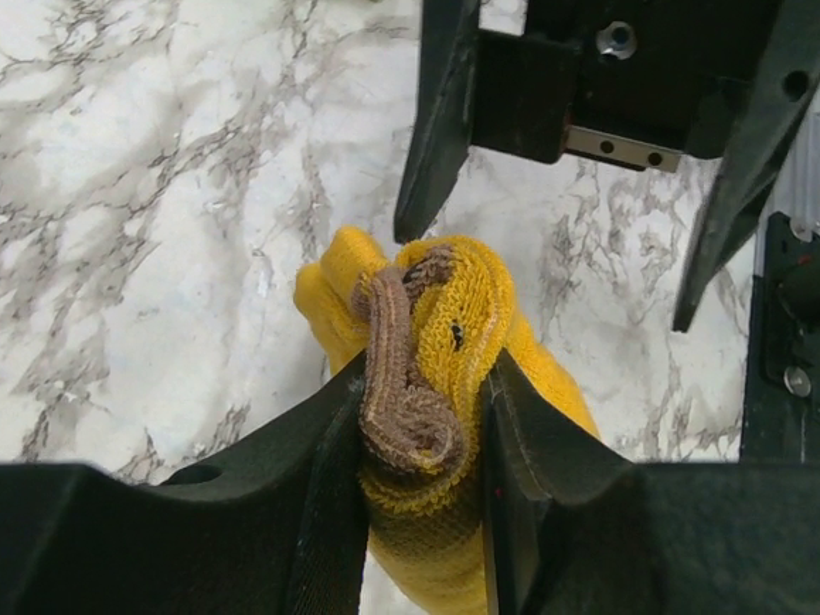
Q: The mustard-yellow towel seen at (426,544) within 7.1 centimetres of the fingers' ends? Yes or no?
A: Yes
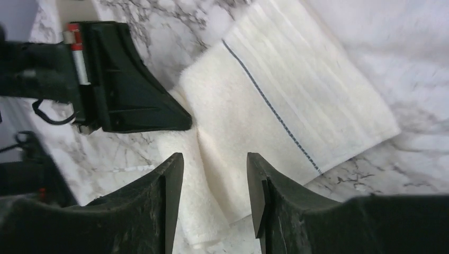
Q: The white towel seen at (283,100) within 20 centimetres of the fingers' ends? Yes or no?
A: Yes
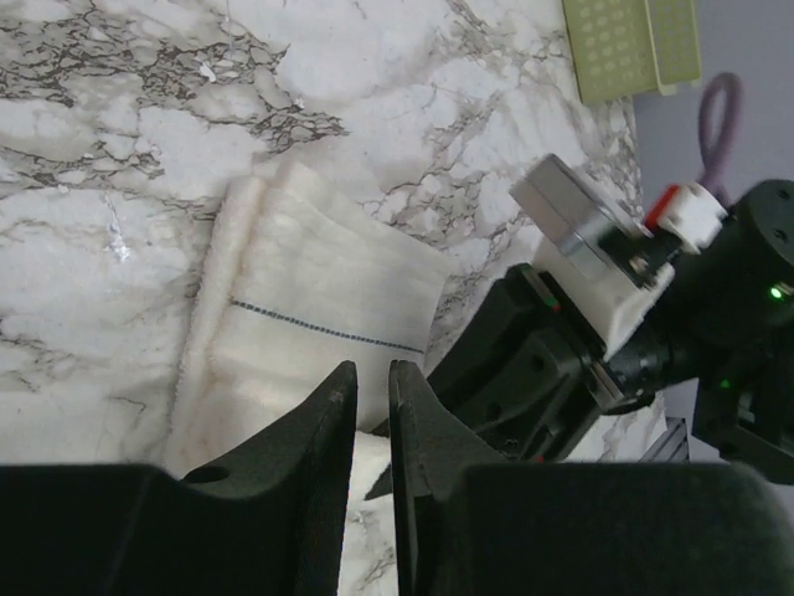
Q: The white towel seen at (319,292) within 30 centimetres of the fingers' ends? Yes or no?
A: Yes
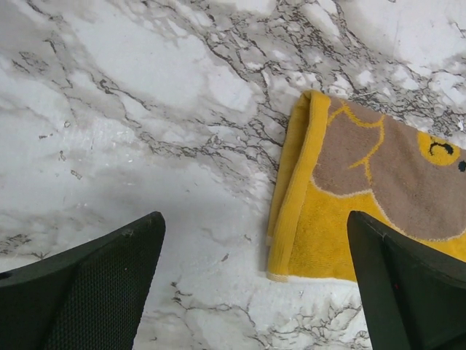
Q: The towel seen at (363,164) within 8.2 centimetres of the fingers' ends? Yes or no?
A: No
